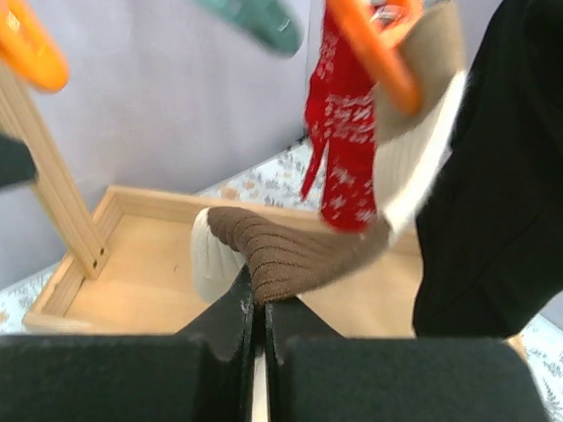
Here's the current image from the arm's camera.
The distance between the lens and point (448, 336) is 303 mm.
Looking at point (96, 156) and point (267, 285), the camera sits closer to point (267, 285).
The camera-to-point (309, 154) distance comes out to 746 mm.
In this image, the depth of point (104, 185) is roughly 600 mm.
